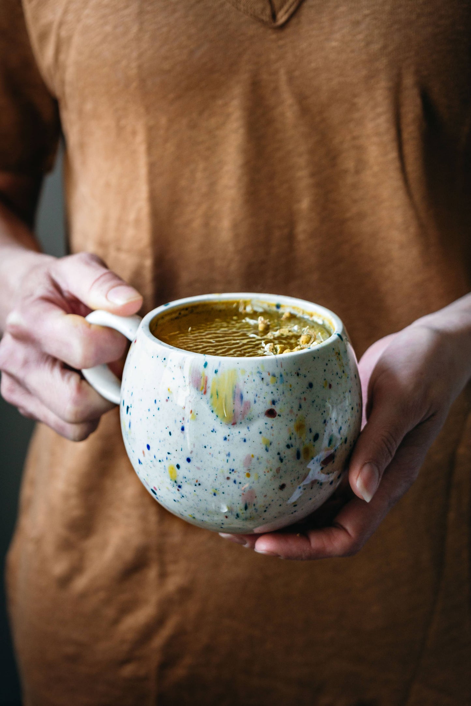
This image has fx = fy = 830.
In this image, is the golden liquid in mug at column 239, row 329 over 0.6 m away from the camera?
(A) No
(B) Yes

(A)

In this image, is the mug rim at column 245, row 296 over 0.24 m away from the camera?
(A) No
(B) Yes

(B)

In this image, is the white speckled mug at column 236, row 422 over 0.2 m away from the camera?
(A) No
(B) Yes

(B)

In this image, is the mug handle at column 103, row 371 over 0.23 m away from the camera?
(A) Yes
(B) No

(A)

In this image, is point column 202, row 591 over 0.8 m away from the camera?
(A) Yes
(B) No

(B)

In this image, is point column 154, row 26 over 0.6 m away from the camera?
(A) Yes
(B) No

(B)

